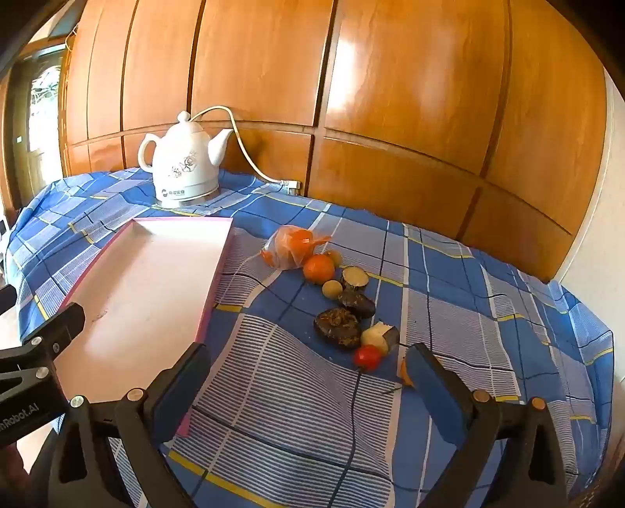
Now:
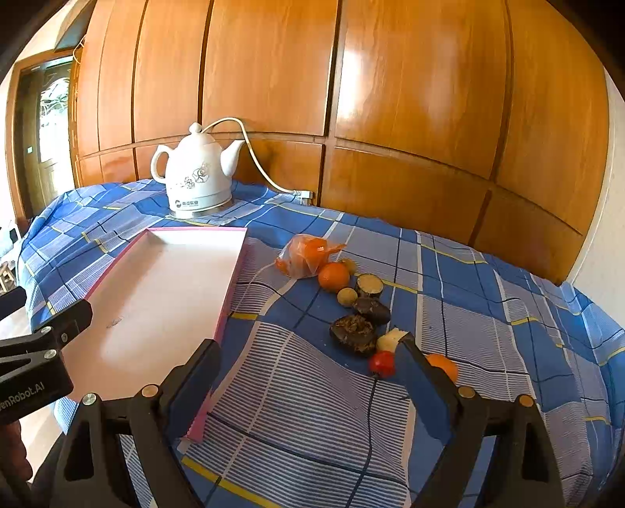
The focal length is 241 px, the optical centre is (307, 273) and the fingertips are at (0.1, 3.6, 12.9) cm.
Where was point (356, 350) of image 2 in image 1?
[340, 344]
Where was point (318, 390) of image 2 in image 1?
[302, 383]
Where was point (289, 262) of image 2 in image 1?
[274, 254]
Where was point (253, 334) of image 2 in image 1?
[237, 327]
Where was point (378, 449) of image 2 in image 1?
[361, 444]
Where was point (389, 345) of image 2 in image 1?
[373, 339]
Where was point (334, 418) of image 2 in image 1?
[317, 412]
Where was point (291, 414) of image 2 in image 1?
[275, 408]
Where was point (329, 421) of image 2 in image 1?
[312, 415]
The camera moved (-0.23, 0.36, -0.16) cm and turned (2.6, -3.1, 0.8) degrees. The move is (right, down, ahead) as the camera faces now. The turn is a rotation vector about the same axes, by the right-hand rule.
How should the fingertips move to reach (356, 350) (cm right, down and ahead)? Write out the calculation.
Match in image 1: (340, 344)
Lens distortion: small
With the camera's turn undone = (340, 344) rotated by (-2.6, 3.1, -0.8) degrees = (355, 356)
Shift in y = 356 − 350 = 6 px, too small to triangulate
Depth by eye ≈ 21.7 cm
Right of the camera ≈ 4.6 cm
Down from the camera ≈ 7.3 cm
Offset = (right, down, depth) − fingertips = (4.6, 7.3, 21.7) − (0.1, 3.6, 12.9) = (4.5, 3.7, 8.8) cm
Between the fingers? no
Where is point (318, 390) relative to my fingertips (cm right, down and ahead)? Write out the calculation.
Match in image 1: (302, 383)
Lens distortion: small
With the camera's turn undone = (302, 383) rotated by (-2.6, 3.1, -0.8) degrees = (317, 397)
Shift in y = 397 − 390 = 7 px, too small to triangulate
Depth by eye ≈ 17.2 cm
Right of the camera ≈ 0.9 cm
Down from the camera ≈ 9.1 cm
Offset = (right, down, depth) − fingertips = (0.9, 9.1, 17.2) − (0.1, 3.6, 12.9) = (0.8, 5.5, 4.3) cm
Between the fingers? no
